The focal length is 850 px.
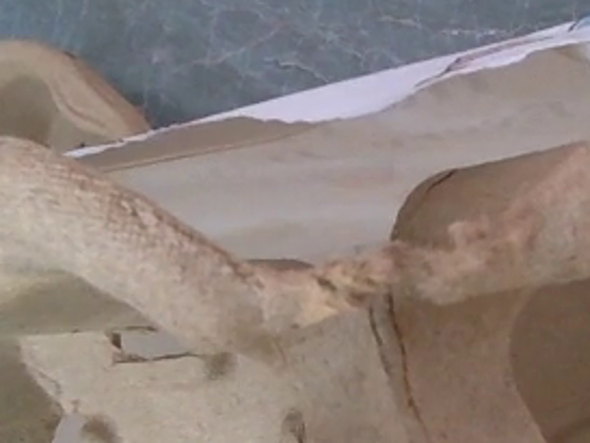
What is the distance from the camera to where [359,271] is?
6.7 cm

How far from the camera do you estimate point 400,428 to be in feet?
0.218

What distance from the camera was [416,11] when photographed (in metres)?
0.366

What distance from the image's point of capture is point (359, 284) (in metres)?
0.066

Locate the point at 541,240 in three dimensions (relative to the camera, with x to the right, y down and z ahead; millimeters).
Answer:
(20, 2, 65)

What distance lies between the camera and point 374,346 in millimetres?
67

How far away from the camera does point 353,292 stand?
67mm

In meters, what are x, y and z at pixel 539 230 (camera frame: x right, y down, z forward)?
(0.019, 0.001, 0.065)

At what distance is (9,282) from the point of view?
0.248 feet

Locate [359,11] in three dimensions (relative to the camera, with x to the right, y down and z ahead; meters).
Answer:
(0.029, -0.092, 0.375)

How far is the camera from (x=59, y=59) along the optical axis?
351 mm

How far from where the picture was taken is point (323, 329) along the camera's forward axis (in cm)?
6.7
